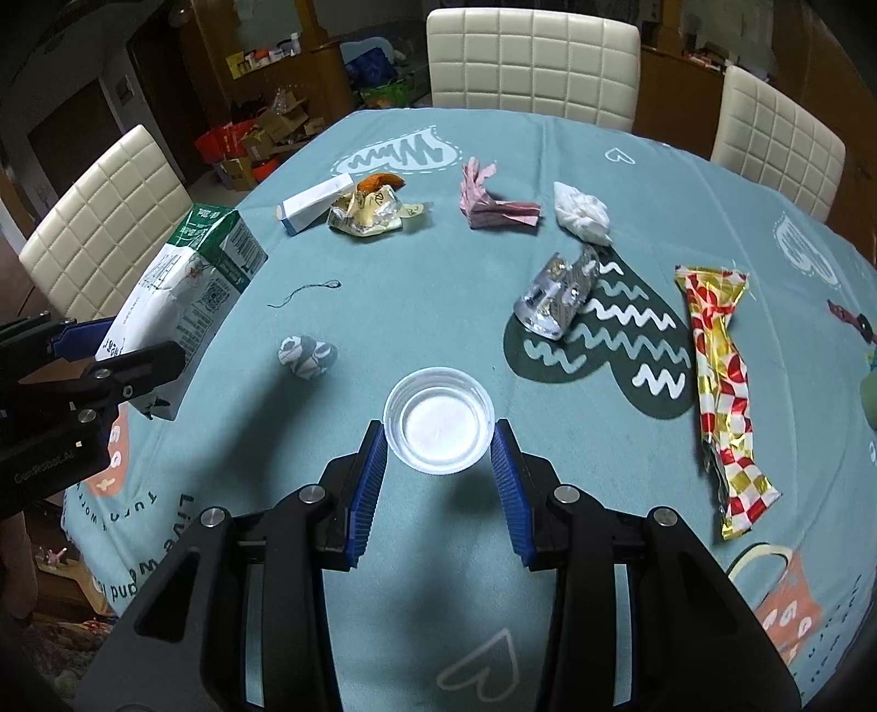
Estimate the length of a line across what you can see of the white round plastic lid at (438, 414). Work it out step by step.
Real size: about 4.2 cm
Edges: (438, 367), (438, 474)
Size in the image = 474 - 367 = 107 px
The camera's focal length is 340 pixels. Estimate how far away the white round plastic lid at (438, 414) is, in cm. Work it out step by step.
Distance = focal length * real size / size in the image = 340 * 4.2 / 107 = 13.3 cm
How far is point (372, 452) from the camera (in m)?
0.10
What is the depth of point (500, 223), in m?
0.27
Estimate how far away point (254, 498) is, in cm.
17.6
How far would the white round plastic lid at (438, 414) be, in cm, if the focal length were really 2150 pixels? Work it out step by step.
Distance = focal length * real size / size in the image = 2150 * 4.2 / 107 = 84.4 cm
